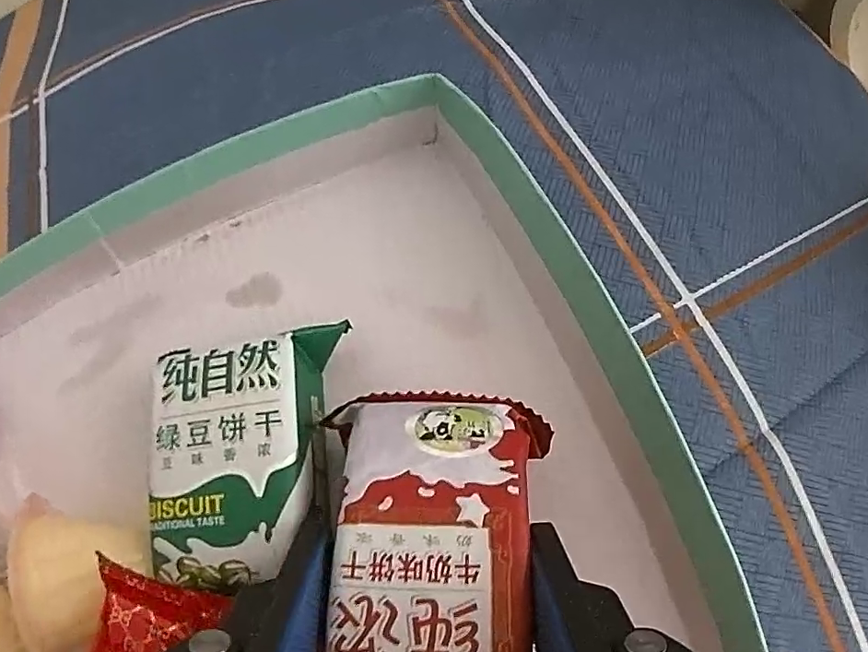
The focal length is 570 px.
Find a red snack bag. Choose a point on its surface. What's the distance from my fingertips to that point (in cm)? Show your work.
Where the fingertips would meet: at (423, 543), depth ≈ 12.9 cm
Red snack bag: at (433, 592), depth ≈ 10.0 cm
Forward = object depth − fingertip depth = 10.0 − 12.9 = -2.9 cm
Right of the fingertips ≈ 0.2 cm
Down from the fingertips ≈ 0.1 cm
Total distance = √(forward² + right² + down²) = √((-2.9)² + 0.2² + 0.1²) = 2.9 cm
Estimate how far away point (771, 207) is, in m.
0.173
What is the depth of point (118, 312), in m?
0.170
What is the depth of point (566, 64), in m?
0.196
